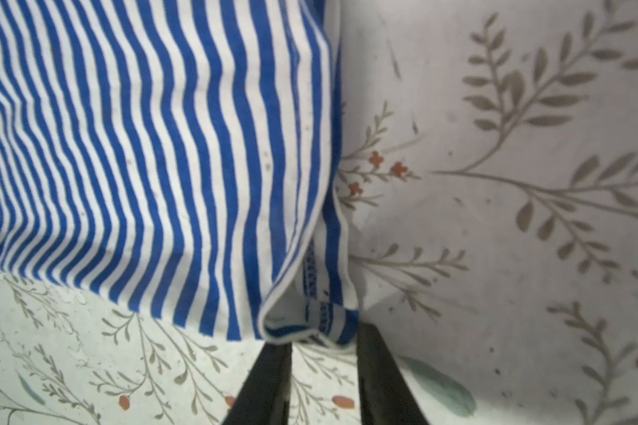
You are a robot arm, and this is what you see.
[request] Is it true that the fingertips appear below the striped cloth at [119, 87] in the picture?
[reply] Yes.
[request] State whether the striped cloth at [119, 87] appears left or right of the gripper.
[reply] Pretty sure it's left.
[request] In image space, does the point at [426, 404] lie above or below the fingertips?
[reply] In the frame, the point at [426, 404] is below the fingertips.
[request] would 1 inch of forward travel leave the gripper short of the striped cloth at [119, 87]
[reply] Yes
